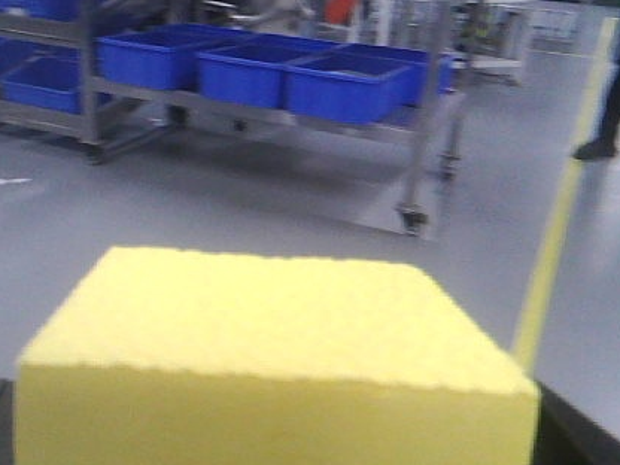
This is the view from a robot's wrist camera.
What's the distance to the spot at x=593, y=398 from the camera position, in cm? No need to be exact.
187 centimeters.
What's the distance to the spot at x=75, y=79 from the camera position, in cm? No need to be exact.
337 centimeters.
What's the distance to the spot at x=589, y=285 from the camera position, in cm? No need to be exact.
242 centimeters.
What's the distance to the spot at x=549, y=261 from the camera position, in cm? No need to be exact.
256 centimeters.
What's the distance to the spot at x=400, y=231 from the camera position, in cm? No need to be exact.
270 centimeters.
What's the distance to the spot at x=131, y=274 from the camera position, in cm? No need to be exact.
9 centimeters.
